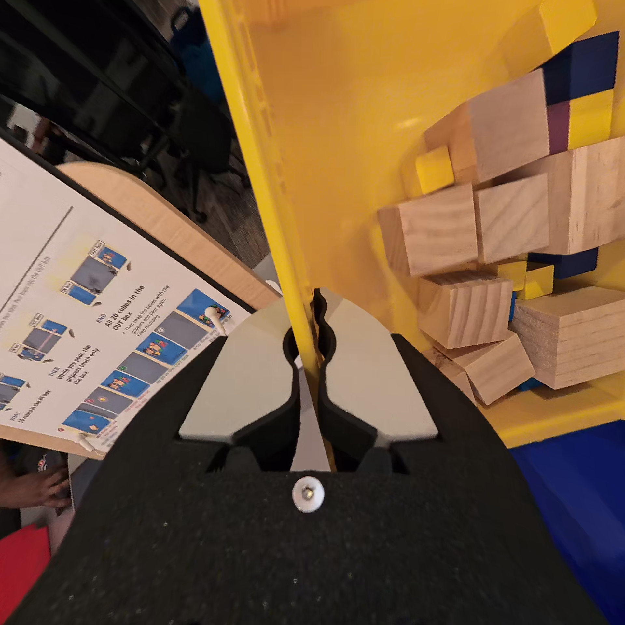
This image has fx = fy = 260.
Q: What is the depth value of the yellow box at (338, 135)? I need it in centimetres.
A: 15.4
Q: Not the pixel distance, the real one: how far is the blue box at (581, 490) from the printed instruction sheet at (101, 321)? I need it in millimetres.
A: 460
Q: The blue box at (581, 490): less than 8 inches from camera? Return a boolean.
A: false
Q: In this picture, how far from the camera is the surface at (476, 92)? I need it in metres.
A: 0.152
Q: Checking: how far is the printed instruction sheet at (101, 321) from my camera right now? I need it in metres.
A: 0.228
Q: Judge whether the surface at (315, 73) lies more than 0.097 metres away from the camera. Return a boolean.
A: true
